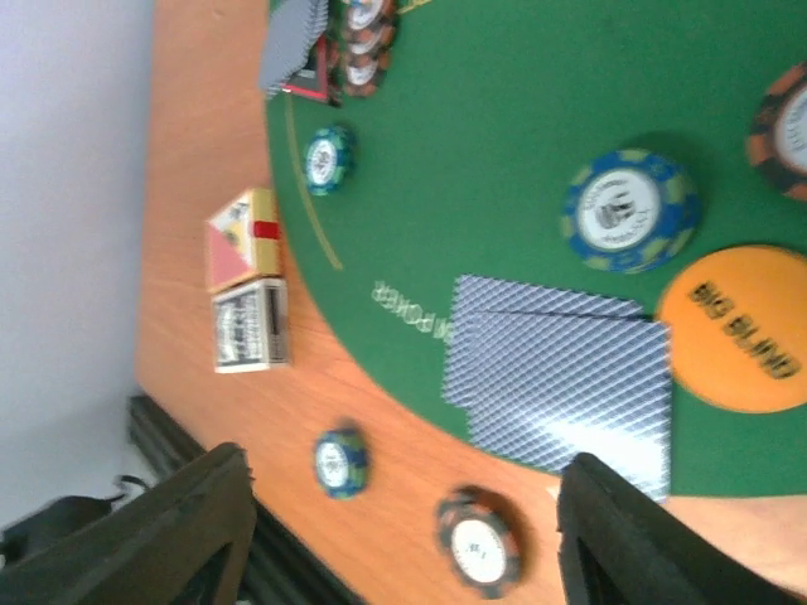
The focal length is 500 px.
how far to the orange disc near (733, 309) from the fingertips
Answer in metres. 0.116 m
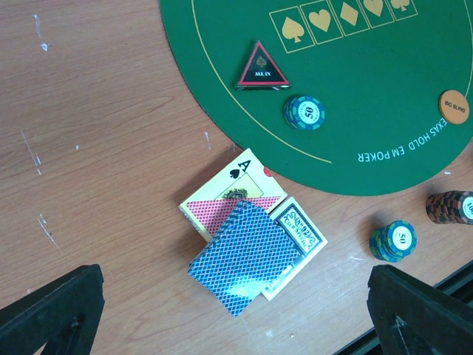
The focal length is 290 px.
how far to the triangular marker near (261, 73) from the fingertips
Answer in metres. 0.279 m
